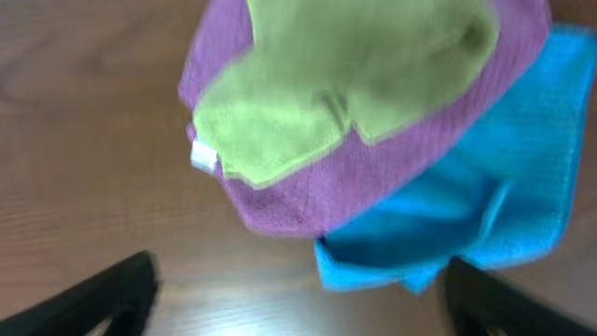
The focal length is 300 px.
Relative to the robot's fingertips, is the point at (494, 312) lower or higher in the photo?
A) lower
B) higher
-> A
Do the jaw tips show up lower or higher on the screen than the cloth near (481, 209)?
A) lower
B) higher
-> A
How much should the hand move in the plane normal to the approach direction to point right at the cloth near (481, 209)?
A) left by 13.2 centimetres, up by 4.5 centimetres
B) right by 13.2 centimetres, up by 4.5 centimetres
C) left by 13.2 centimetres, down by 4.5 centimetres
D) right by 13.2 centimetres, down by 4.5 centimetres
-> D
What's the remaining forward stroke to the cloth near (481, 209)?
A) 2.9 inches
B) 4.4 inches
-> B
